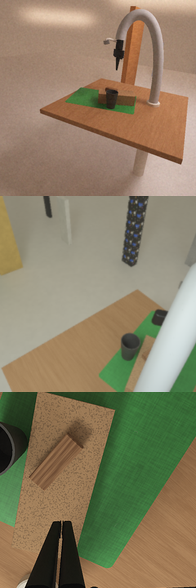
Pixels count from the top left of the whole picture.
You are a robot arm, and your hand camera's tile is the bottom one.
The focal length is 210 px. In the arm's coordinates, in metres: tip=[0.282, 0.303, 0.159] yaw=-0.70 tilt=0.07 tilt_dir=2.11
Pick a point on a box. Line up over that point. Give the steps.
Box: pixel (73, 479)
Where the gripper would land: (72, 479)
Gap right in the picture ≈ 0.001 m
Gap up in the picture ≈ -0.001 m
Picture right, in the arm's axes = (cos(yaw), sin(yaw)) = (cos(-0.70), sin(-0.70)) = (0.765, -0.644)
Picture up, in the arm's axes = (-sin(yaw), cos(yaw)) = (0.644, 0.765)
Move = gap right × picture right + gap up × picture up = 0.001 × (0.765, -0.644) + (-0.001) × (0.644, 0.765) = (0.000, -0.001) m
Goal = tip + move = (0.282, 0.303) + (0.000, -0.001) = (0.282, 0.302) m
Distance to move = √(0.000² + (-0.001)²) = 0.001 m
Lined up before moving (within 0.02 m)? 0.001 < 0.02, so yes
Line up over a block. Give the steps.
Block: pixel (56, 461)
Where the gripper would land: (72, 479)
Gap right in the picture ≈ -0.018 m
Gap up in the picture ≈ 0.031 m
Picture right, in the arm's axes = (cos(yaw), sin(yaw)) = (cos(-0.70), sin(-0.70)) = (0.765, -0.644)
Picture up, in the arm's axes = (-sin(yaw), cos(yaw)) = (0.644, 0.765)
Move = gap right × picture right + gap up × picture up = -0.018 × (0.765, -0.644) + 0.031 × (0.644, 0.765) = (0.006, 0.035) m
Goal = tip + move = (0.282, 0.303) + (0.006, 0.035) = (0.288, 0.338) m
Distance to move = √(0.006² + 0.035²) = 0.036 m
Lined up before moving (within 0.02 m)? 0.036 ≥ 0.02, so no
